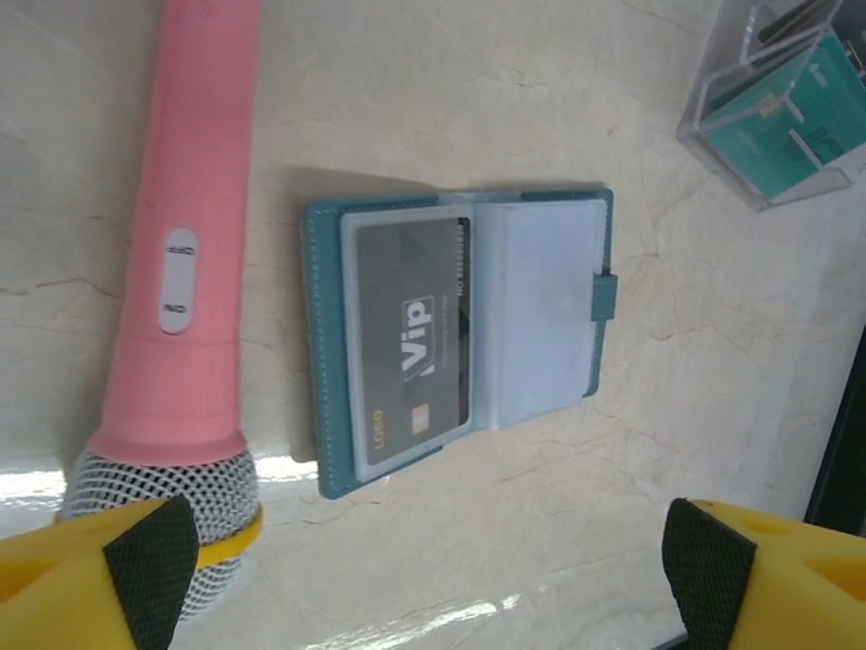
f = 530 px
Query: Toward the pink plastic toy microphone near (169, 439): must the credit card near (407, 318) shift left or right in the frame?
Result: left
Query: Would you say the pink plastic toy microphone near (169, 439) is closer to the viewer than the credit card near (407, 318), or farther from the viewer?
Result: closer
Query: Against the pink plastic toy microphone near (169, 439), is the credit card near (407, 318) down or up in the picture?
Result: up
